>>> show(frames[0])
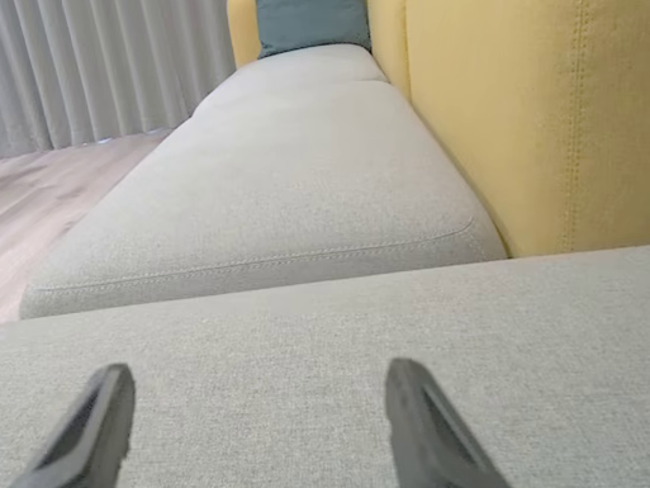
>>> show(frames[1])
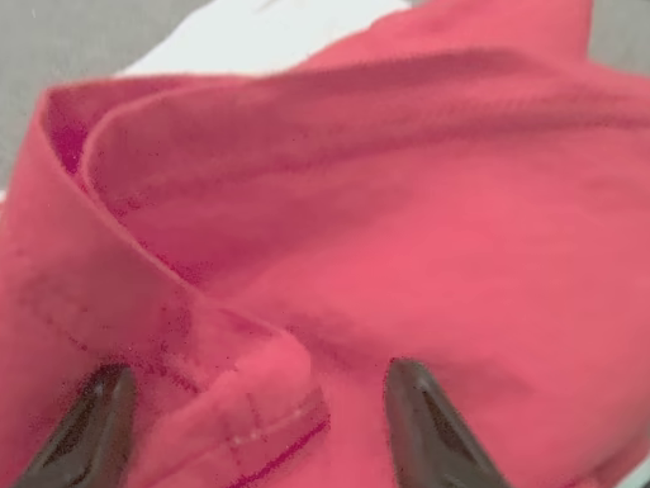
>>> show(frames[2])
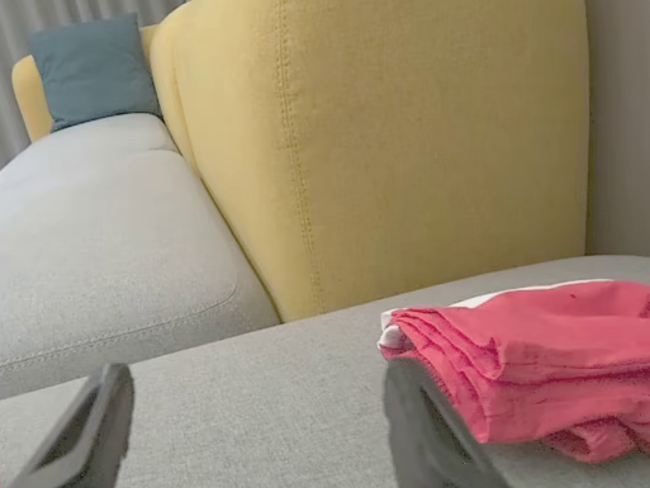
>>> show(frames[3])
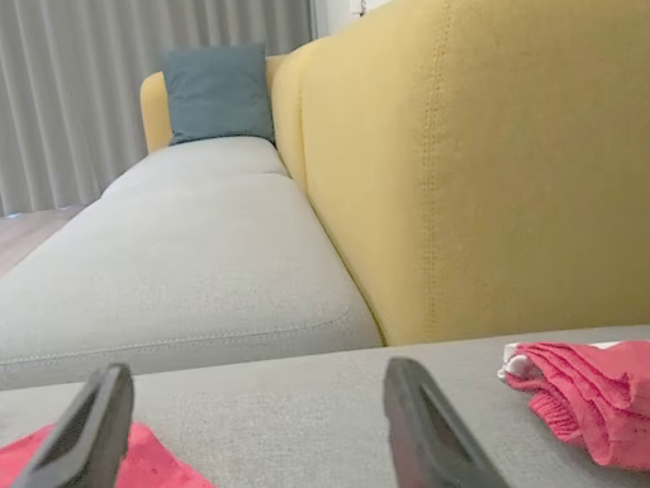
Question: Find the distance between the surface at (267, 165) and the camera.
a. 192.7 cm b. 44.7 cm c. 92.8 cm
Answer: a. 192.7 cm

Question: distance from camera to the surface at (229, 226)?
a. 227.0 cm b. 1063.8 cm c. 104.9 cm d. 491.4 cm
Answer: c. 104.9 cm

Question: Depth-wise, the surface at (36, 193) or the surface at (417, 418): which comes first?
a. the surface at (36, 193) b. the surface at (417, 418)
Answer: b. the surface at (417, 418)

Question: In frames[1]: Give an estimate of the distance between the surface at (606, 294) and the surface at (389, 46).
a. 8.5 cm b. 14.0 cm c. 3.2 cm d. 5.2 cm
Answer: a. 8.5 cm

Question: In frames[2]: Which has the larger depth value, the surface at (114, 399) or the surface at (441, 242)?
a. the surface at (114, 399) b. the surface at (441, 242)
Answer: b. the surface at (441, 242)

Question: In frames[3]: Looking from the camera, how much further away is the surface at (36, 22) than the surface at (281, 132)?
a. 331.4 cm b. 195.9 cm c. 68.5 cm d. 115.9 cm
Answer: d. 115.9 cm

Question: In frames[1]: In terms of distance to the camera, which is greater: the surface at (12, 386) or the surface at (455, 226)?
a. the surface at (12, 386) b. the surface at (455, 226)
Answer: b. the surface at (455, 226)

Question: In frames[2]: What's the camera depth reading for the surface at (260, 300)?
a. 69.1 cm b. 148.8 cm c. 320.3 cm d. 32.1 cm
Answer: a. 69.1 cm

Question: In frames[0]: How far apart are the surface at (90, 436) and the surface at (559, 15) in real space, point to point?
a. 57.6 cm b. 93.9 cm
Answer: a. 57.6 cm

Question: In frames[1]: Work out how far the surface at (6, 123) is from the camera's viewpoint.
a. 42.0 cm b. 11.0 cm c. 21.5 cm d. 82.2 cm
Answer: c. 21.5 cm

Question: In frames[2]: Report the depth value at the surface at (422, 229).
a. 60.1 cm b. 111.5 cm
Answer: a. 60.1 cm

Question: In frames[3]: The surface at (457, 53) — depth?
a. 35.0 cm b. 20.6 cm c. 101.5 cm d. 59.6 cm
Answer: d. 59.6 cm

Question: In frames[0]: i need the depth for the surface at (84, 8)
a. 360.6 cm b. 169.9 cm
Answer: a. 360.6 cm

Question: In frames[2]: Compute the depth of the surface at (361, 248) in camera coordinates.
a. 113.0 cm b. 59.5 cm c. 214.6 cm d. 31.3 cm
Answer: b. 59.5 cm

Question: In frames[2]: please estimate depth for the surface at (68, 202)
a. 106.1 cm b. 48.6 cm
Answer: a. 106.1 cm

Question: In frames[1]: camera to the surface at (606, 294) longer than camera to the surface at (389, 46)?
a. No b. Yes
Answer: a. No

